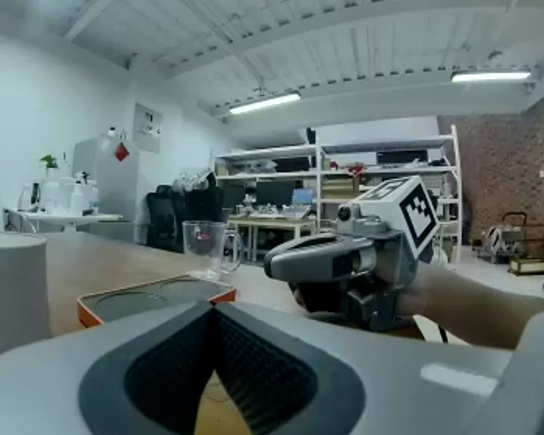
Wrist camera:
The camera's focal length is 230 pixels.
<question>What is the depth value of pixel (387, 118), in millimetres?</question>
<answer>Around 3979 mm</answer>
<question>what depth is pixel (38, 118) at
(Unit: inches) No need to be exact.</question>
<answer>Around 59 in</answer>
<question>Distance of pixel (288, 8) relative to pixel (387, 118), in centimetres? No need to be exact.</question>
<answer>Around 272 cm</answer>
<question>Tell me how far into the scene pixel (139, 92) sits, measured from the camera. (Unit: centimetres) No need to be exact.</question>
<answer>Around 257 cm</answer>
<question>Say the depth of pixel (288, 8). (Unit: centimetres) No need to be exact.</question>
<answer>Around 203 cm</answer>
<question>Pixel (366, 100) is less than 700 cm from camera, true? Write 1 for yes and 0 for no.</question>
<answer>1</answer>
